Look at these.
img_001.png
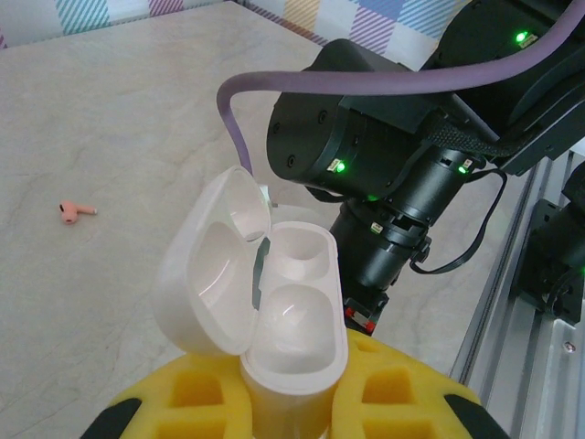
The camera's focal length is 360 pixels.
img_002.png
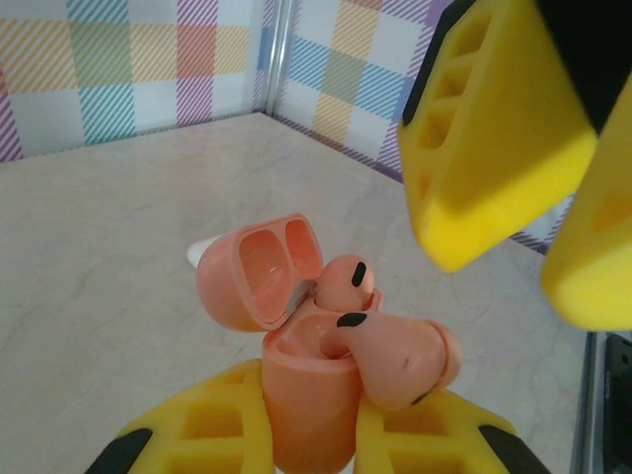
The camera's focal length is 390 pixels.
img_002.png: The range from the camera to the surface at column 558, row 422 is 363 mm.
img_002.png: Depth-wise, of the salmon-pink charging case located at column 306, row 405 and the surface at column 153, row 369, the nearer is the salmon-pink charging case located at column 306, row 405.
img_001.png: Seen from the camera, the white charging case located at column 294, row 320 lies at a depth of 79 mm.
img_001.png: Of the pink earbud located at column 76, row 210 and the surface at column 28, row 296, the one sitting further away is the pink earbud located at column 76, row 210.
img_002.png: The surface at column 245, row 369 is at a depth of 79 mm.
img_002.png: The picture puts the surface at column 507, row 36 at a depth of 80 mm.
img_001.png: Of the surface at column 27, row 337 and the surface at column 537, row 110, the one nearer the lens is the surface at column 537, row 110.
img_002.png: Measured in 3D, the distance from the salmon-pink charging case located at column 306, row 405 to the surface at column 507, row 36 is 83 mm.
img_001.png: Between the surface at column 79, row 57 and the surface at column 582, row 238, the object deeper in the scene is the surface at column 79, row 57.
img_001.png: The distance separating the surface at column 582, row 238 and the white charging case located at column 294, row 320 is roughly 446 mm.
